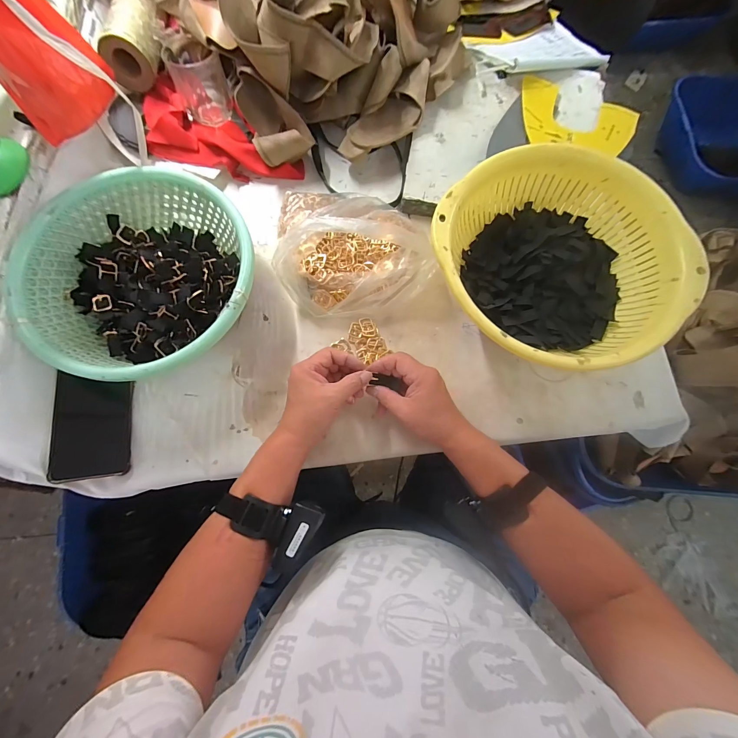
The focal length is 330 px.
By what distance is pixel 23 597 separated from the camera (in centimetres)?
105.1

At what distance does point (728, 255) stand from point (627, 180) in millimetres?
337

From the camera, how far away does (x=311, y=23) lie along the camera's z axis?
1.326 ft

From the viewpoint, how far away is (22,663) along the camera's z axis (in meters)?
1.01

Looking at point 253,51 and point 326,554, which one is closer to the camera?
point 326,554

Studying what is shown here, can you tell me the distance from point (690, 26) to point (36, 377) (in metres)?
2.05

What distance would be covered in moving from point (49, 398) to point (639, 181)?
751 millimetres

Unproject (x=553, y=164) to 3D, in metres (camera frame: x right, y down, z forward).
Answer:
(0.235, -0.260, 0.415)

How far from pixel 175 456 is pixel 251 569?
0.18 metres

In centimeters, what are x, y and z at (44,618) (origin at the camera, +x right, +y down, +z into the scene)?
(-105.6, 81.0, 105.9)

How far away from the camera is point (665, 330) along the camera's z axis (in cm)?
35.1

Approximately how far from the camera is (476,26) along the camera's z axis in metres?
0.59

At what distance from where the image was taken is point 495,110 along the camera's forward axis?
1.689ft

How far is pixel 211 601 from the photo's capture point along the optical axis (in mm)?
293

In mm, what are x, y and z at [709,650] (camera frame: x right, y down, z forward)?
(250, 207, 239)

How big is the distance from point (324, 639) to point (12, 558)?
4.820ft

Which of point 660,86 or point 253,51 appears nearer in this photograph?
point 253,51

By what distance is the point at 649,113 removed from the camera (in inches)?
45.93

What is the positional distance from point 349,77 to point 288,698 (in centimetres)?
70.4

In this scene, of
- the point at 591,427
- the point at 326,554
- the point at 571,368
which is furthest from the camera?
the point at 591,427

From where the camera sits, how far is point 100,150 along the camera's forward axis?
485 mm

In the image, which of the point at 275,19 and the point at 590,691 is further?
the point at 275,19

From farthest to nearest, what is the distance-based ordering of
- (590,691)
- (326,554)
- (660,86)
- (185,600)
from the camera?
(660,86)
(326,554)
(185,600)
(590,691)
